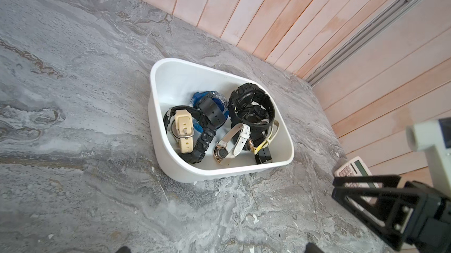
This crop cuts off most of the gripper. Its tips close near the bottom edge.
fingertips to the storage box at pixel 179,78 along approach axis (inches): 9
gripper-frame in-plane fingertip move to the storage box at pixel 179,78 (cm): left by 6 / up by 6
